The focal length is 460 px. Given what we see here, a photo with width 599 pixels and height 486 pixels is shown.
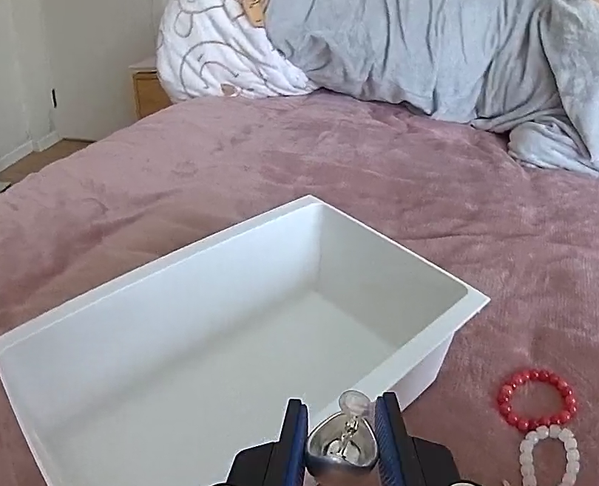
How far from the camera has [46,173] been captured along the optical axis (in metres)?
0.58

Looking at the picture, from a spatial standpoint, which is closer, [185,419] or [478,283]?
[185,419]

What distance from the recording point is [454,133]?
856mm

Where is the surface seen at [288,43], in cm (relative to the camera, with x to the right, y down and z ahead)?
(-2.8, -41.4, 88.0)

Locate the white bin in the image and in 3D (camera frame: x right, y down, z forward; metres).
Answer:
(182, 371), at (-0.097, 0.103, 0.353)

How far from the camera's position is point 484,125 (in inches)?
34.66

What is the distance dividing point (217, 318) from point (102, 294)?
0.11m

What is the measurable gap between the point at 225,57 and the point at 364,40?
286 millimetres

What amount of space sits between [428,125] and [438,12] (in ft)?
0.80

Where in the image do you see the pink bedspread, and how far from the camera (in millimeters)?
[589, 290], 419 millimeters

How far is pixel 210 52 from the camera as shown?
2.935ft

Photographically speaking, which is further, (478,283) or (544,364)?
(478,283)

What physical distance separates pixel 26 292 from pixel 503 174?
2.261ft

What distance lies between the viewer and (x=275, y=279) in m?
0.40

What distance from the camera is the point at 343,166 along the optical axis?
0.69m

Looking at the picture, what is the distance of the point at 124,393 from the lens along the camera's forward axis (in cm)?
32.4

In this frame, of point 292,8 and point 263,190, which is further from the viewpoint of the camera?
point 292,8

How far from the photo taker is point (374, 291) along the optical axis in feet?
1.25

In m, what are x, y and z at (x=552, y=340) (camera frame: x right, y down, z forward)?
(0.238, 0.087, 0.374)
